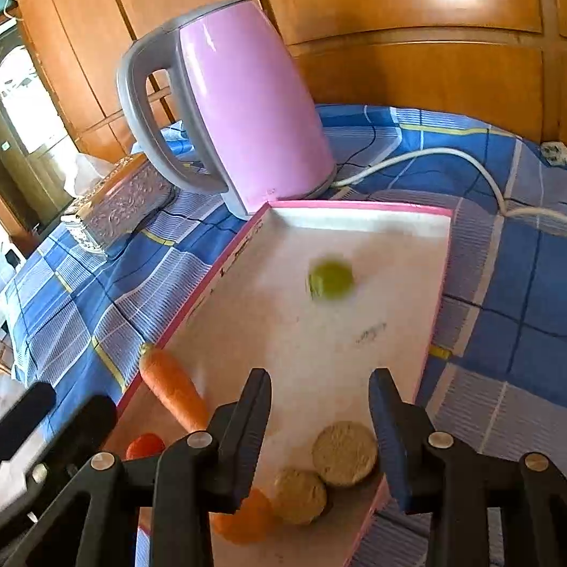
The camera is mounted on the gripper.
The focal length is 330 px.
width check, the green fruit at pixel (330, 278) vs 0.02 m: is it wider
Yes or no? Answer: Yes
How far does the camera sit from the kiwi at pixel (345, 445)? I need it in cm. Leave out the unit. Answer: 14.8
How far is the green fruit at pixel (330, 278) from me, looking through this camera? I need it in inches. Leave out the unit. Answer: 9.6
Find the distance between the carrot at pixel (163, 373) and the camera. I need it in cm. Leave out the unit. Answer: 19.7
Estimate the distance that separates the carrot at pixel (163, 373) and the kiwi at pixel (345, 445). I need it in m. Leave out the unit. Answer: 0.127
